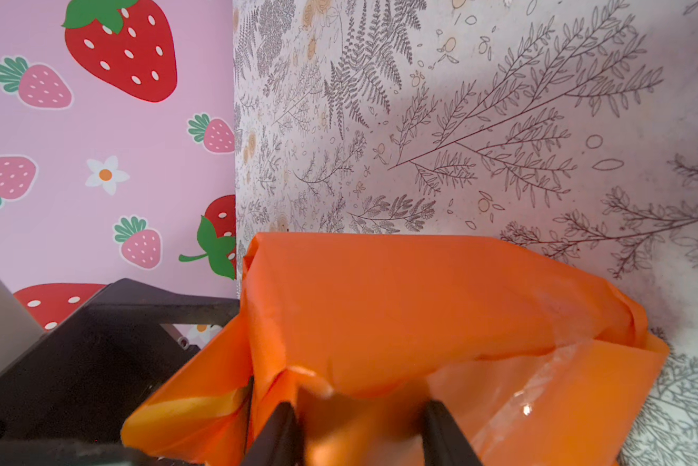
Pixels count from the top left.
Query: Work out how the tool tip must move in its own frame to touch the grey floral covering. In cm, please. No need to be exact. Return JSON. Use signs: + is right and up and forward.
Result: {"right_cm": 10, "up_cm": 7, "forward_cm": 10}
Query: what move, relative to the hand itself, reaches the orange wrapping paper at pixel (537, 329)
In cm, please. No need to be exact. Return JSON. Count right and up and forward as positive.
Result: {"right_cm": 5, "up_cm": 1, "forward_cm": 2}
